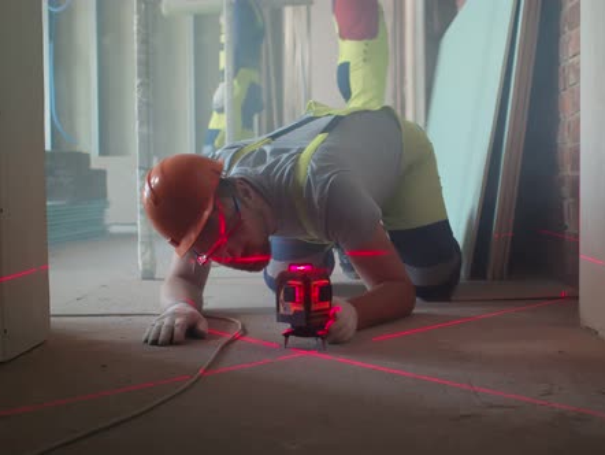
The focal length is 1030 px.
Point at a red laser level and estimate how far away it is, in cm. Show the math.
Pixel: (304, 302)
Edge pixels: (301, 265), (307, 336)
Apparent size = sqrt((307 - 301)^2 + (336 - 265)^2) = 71 px
Physical size ≈ 17.4 cm
Distance = focal length * physical size / apparent size = 1030 * 17.4 / 71 = 252.4 cm
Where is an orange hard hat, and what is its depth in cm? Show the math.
Pixel: (181, 196)
Edge pixels: (170, 243), (192, 154)
Apparent size = sqrt((192 - 170)^2 + (243 - 154)^2) = 92 px
Physical size ≈ 22.8 cm
Distance = focal length * physical size / apparent size = 1030 * 22.8 / 92 = 255.3 cm
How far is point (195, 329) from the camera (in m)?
2.721
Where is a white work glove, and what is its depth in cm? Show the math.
Pixel: (175, 325)
Edge pixels: (144, 336), (203, 317)
Apparent size = sqrt((203 - 144)^2 + (336 - 317)^2) = 62 px
Physical size ≈ 16.1 cm
Distance = focal length * physical size / apparent size = 1030 * 16.1 / 62 = 267.5 cm
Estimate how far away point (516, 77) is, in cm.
365.4
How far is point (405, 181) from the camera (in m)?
3.363
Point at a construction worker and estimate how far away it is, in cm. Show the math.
Pixel: (307, 215)
Edge pixels: (156, 229), (444, 204)
Apparent size = sqrt((444 - 156)^2 + (229 - 204)^2) = 289 px
Physical size ≈ 79.2 cm
Distance = focal length * physical size / apparent size = 1030 * 79.2 / 289 = 282.3 cm
